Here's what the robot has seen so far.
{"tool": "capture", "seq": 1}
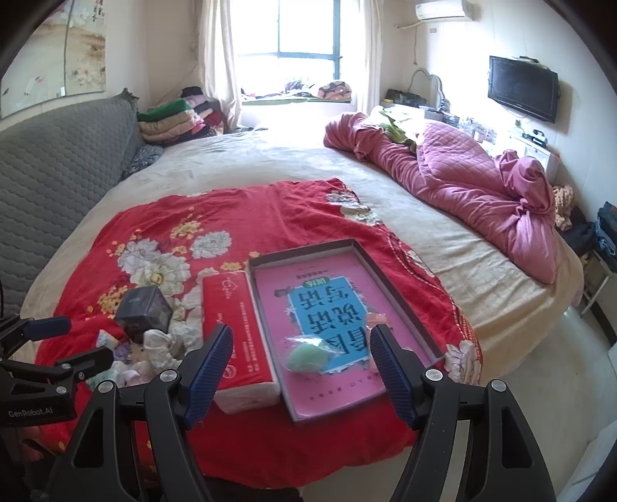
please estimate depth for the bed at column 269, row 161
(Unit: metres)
about 1.00m
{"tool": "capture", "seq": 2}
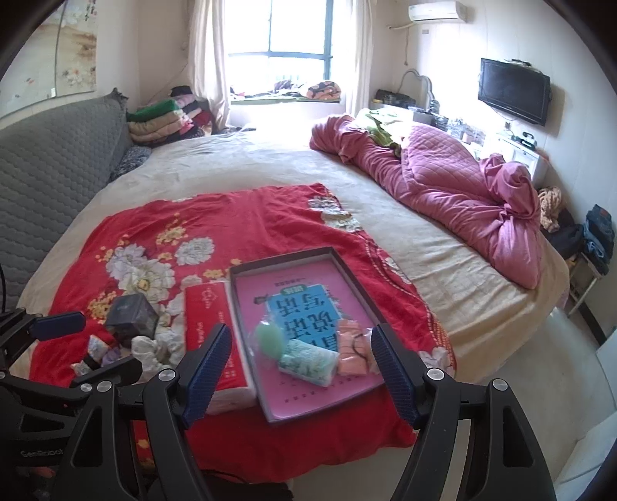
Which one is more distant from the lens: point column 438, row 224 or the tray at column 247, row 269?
point column 438, row 224
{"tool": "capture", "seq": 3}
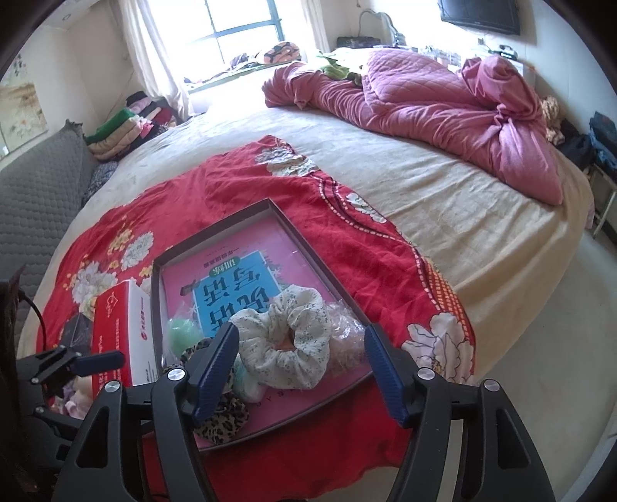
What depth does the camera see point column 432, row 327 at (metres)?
about 0.21m
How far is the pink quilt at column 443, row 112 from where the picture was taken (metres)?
about 0.43m
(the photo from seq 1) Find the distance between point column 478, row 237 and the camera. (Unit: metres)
about 0.56m
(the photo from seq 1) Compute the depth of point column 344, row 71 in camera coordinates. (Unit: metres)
about 2.75m
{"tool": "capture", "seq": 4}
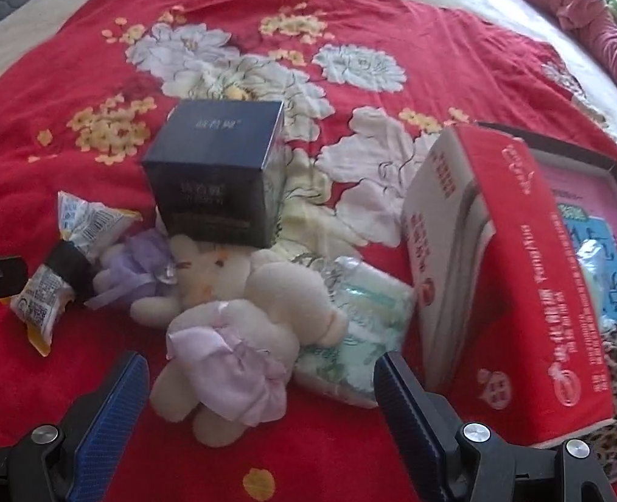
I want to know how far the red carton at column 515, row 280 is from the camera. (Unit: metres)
about 0.15m
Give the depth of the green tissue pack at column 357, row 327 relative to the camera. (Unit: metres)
about 0.20m
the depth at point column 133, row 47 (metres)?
about 0.38m
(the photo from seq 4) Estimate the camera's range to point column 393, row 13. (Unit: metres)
about 0.50m
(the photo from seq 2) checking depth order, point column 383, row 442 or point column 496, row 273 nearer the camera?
point column 383, row 442
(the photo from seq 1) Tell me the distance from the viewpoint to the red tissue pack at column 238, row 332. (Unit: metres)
about 0.27m
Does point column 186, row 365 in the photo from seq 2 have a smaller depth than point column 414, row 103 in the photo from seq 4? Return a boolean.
true
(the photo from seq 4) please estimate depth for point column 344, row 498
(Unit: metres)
about 0.16m
